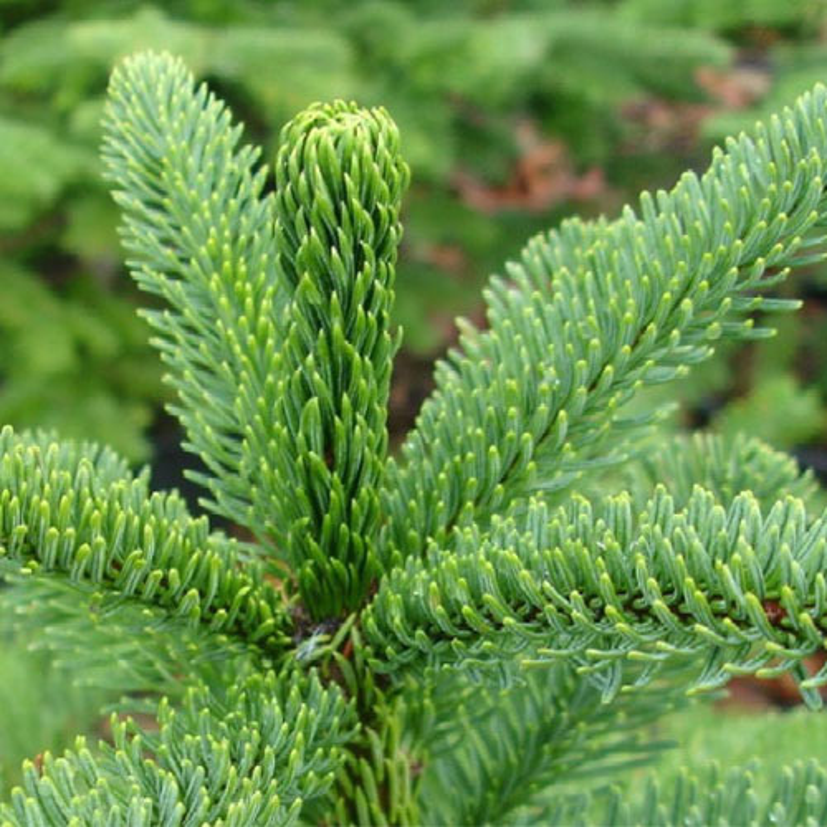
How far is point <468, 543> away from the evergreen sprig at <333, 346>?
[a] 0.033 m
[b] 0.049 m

[b]

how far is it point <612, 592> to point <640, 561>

0.010 m

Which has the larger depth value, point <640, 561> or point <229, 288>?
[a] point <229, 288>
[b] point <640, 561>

[a]

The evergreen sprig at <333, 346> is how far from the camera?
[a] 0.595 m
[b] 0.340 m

[b]

